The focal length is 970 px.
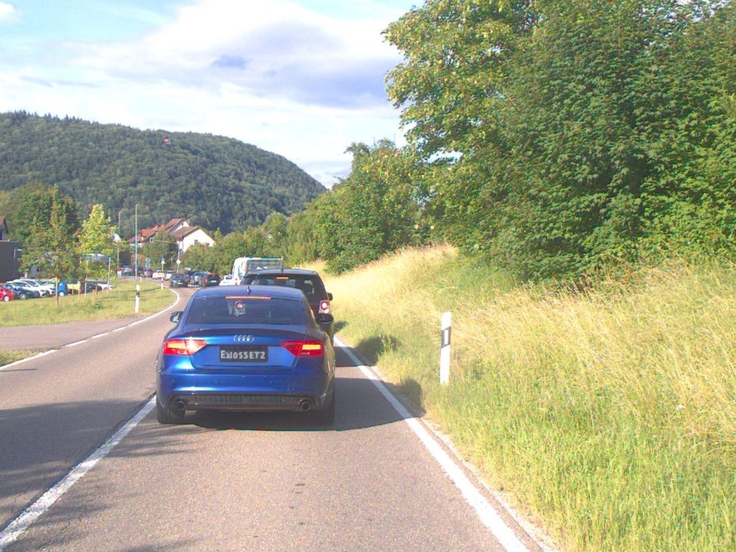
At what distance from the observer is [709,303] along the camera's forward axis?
13.0 meters

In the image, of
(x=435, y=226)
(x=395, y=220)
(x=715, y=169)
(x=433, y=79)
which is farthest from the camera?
(x=395, y=220)

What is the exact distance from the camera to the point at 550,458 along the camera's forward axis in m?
6.96

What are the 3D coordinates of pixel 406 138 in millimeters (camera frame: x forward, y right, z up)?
(29885, 1193, 4045)

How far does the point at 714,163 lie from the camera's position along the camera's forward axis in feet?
62.6

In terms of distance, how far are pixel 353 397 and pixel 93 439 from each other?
4.17m

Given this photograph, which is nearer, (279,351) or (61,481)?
(61,481)

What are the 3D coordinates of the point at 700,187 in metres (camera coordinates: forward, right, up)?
(19.17, 6.50, 1.64)

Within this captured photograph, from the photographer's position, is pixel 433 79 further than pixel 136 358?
Yes

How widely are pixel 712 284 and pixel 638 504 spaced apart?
8902 millimetres

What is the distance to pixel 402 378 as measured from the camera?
14274 millimetres

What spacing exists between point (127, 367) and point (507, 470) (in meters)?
9.68

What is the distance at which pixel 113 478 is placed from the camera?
284 inches

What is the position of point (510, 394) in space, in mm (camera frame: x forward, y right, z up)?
(10952, 1601, -1273)

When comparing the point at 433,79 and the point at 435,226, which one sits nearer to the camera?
the point at 433,79

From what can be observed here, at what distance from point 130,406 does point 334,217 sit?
55917 mm

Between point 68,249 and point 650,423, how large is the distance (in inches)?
2216

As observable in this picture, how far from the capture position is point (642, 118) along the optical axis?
20442mm

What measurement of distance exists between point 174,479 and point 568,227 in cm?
1496

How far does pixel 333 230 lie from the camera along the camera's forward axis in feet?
222

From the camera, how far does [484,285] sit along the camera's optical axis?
1016 inches

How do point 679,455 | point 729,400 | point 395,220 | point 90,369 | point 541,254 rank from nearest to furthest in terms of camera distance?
point 679,455 → point 729,400 → point 90,369 → point 541,254 → point 395,220

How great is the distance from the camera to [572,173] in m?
20.3
